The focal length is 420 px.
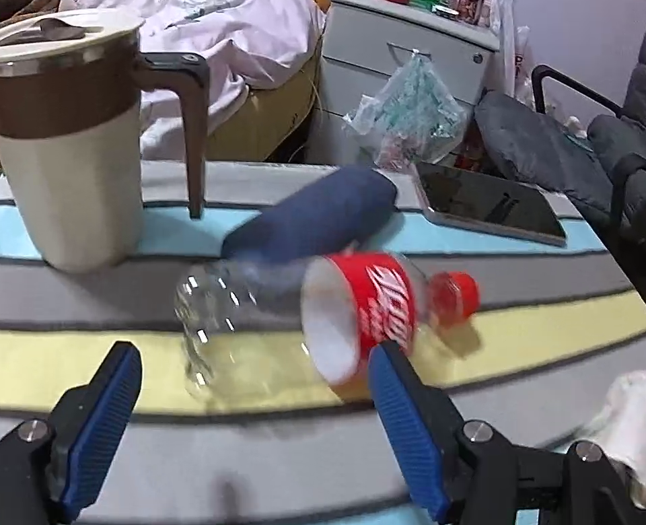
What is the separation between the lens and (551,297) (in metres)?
0.284

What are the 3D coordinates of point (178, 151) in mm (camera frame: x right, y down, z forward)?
(-185, -144, 503)

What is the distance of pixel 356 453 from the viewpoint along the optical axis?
0.573 feet

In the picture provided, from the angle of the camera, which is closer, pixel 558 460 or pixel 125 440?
pixel 558 460

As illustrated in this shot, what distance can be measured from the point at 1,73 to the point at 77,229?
0.298ft

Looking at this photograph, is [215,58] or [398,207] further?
[215,58]

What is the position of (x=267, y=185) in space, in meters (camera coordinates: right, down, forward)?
(-0.039, -0.055, 0.293)

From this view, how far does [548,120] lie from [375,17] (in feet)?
1.442

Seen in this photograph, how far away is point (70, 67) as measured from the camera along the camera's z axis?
13.1cm

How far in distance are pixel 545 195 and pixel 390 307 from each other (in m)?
0.321

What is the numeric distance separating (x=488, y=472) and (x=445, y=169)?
322 millimetres

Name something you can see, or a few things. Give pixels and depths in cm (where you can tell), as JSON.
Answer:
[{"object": "empty clear bottle", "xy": [300, 321]}, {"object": "dark blue case", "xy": [313, 213], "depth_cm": 24.7}, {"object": "tablet", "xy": [487, 200], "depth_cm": 34.4}]

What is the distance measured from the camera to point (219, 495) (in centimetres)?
14.6

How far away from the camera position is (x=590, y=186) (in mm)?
610

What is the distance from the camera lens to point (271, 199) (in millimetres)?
285

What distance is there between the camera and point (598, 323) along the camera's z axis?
10.88 inches

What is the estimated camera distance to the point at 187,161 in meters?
0.195

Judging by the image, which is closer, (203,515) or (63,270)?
(203,515)
